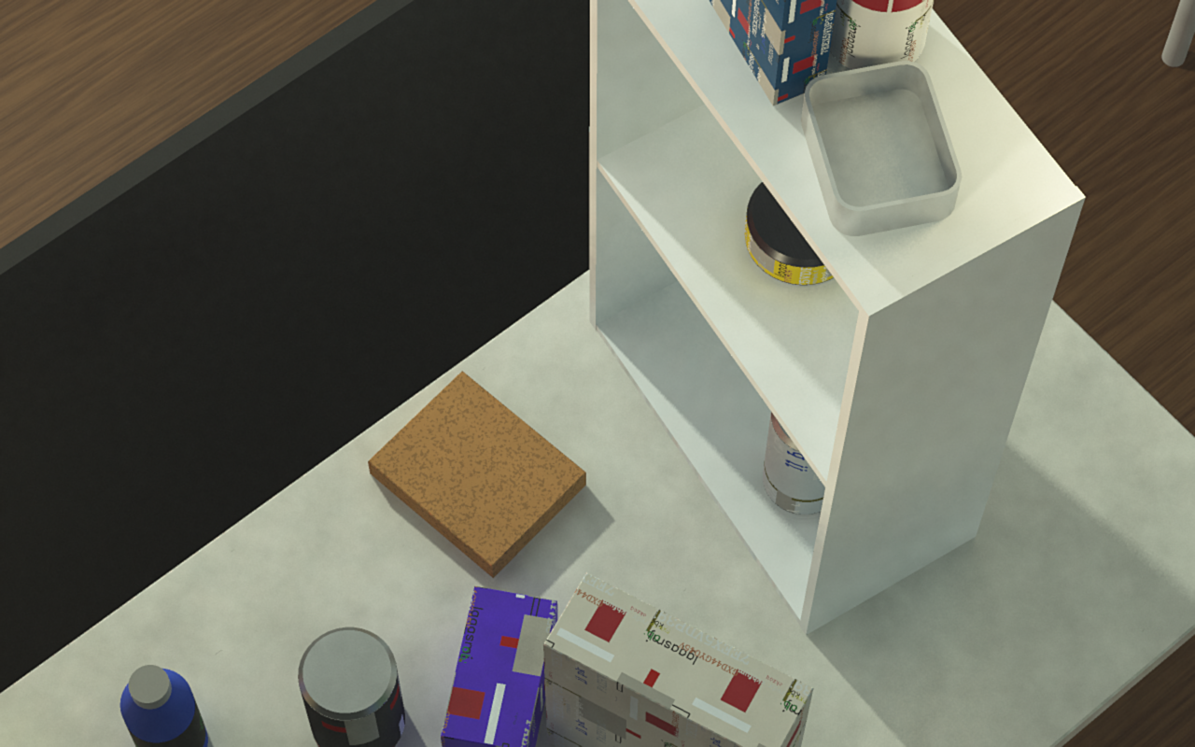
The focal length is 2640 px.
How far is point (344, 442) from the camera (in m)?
2.790
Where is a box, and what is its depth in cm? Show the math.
Position in the image: (477, 473)
Edge pixels: (413, 418), (543, 528)
Span in pixels = sqrt((543 - 413)^2 + (528 - 418)^2) = 170 px
True span ≈ 14.3 cm
Distance = focal length * true span / span in pixels = 2640 * 14.3 / 170 = 222.1 cm
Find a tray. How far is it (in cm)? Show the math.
Position in the image: (880, 147)
Edge pixels: (857, 69), (904, 227)
Span in pixels = sqrt((904 - 857)^2 + (227 - 69)^2) = 165 px
True span ≈ 11.0 cm
Distance = focal length * true span / span in pixels = 2640 * 11.0 / 165 = 176.0 cm
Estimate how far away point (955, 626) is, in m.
2.108
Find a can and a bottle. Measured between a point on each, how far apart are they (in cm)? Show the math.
Can: pixel (352, 690), depth ≈ 196.5 cm
Bottle: pixel (161, 710), depth ≈ 195.8 cm
Gap in the image plane ≈ 14.1 cm
Depth gap = 196.5 - 195.8 = 0.7 cm
Straight-line distance = sqrt(gap in the image plane^2 + depth gap^2) = sqrt(14.1^2 + 0.7^2) = 14.1 cm
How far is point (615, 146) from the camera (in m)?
1.988
